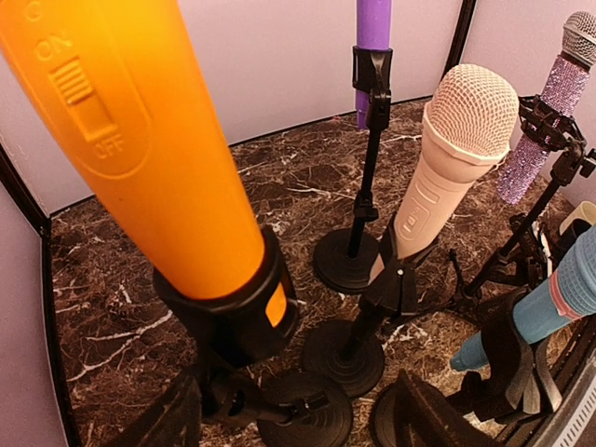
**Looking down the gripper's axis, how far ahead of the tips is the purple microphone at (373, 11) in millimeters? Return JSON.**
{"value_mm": 240}

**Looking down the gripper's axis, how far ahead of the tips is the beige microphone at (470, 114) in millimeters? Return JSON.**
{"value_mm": 70}

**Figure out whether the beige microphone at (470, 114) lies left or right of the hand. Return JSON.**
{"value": "right"}

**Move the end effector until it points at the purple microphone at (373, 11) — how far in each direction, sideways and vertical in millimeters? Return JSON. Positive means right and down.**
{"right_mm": 73, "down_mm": -168}

